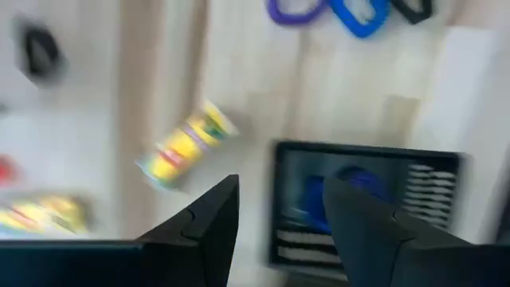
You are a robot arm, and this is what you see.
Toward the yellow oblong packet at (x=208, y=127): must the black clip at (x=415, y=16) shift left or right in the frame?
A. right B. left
B. left
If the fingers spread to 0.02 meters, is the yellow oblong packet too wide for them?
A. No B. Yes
B. Yes
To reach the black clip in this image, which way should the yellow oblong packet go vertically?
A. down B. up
B. up
